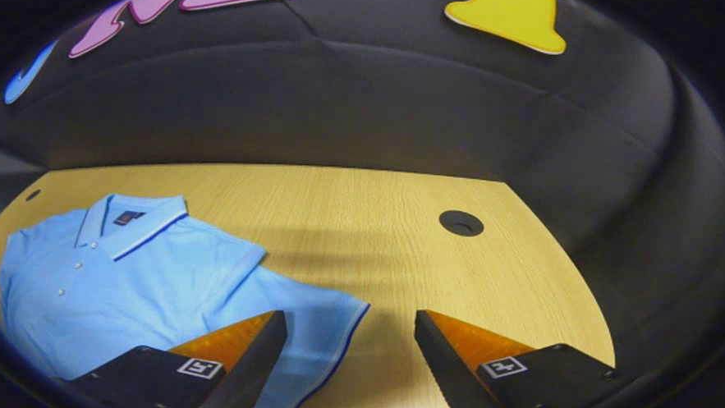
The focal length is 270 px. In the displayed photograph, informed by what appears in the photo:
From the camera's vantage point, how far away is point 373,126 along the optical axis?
343 millimetres

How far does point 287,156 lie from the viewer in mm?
381

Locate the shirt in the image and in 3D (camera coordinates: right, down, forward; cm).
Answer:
(135, 279), at (-21.7, 8.1, 17.0)

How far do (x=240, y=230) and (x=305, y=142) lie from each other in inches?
6.88

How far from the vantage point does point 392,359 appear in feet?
0.537

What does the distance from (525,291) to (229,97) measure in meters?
0.448

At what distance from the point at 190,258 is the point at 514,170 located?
503 mm

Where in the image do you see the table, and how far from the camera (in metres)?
(348, 238), 0.274 metres

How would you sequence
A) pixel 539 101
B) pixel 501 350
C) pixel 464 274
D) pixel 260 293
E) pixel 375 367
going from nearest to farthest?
pixel 501 350
pixel 375 367
pixel 260 293
pixel 464 274
pixel 539 101

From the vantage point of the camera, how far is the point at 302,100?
305 mm

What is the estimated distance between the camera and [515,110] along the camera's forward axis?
1.040ft

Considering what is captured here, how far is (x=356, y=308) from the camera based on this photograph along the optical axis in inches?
7.46

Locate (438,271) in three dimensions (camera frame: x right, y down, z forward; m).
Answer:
(0.077, 0.077, 0.250)

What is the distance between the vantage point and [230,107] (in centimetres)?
29.9

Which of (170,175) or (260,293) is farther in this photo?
(170,175)

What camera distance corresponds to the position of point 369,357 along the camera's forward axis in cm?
16.4

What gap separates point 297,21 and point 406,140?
23.6 cm

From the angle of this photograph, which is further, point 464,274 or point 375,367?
point 464,274

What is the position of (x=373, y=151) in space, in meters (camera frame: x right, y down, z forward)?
(0.016, -0.089, 0.381)
